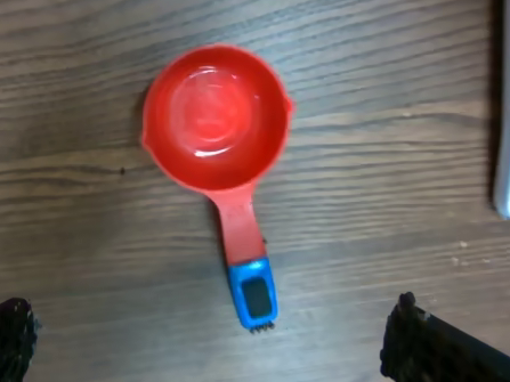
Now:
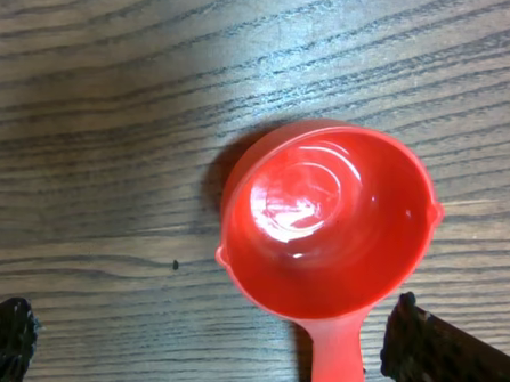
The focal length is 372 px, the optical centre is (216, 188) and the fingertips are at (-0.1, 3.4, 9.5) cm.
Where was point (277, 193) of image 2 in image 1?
[192, 108]
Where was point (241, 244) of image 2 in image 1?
[163, 141]
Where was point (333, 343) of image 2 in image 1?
[234, 211]
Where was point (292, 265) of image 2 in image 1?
[205, 159]
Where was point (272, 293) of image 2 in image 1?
[187, 173]
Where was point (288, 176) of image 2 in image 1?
[198, 94]
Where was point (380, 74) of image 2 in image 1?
[259, 22]
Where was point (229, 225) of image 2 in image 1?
[152, 122]
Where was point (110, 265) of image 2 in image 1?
[72, 173]
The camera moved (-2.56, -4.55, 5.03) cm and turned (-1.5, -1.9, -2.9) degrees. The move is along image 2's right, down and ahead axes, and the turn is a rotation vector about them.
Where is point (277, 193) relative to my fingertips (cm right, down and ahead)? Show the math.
Same point in image 1: (192, 108)
Lens distortion: small
Corrected for the turn = (192, 108) rotated by (1.5, 1.9, 2.9) degrees = (209, 97)
Parallax in y = 97 − 193 = -96 px
Pixels from centre = 97 − 188 = -91 px
Depth = (focal length × move down − pixels from centre × move ahead) / parallax = (372 × (-4.55) − (-91) × 5.03) / (-96) = (-1692.6 − (-457.73)) / (-96) = -1234.87 / (-96) = 12.9 cm
Right of the camera = (x − centre x) × depth / focal length = (277 − 216) × 12.9 / 372 = 2.1 cm
Down from the camera = (y − centre y) × depth / focal length = (193 − 188) × 12.9 / 372 = 0.2 cm
From the fingertips = (right, down, depth) − fingertips = (2.1, 0.2, 12.9) − (-0.1, 3.4, 9.5) = (2.2, -3.2, 3.4) cm
If I closed now, would that point be between the fingertips? no
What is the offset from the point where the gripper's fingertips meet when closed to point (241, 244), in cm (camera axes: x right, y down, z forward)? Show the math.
Same point in image 1: (163, 141)
Lens distortion: small
Corrected for the turn = (163, 141) rotated by (1.5, 1.9, 2.9) degrees = (178, 129)
Parallax in y = 129 − 244 = -115 px
Pixels from centre = 129 − 188 = -59 px
Depth = (focal length × move down − pixels from centre × move ahead) / parallax = (372 × (-4.55) − (-59) × 5.03) / (-115) = (-1692.6 − (-296.77)) / (-115) = -1395.83 / (-115) = 12.1 cm
Right of the camera = (x − centre x) × depth / focal length = (241 − 216) × 12.1 / 372 = 0.8 cm
Down from the camera = (y − centre y) × depth / focal length = (244 − 188) × 12.1 / 372 = 1.8 cm
From the fingertips = (right, down, depth) − fingertips = (0.8, 1.8, 12.1) − (-0.1, 3.4, 9.5) = (0.9, -1.6, 2.6) cm
If I closed now, would that point be between the fingertips? no
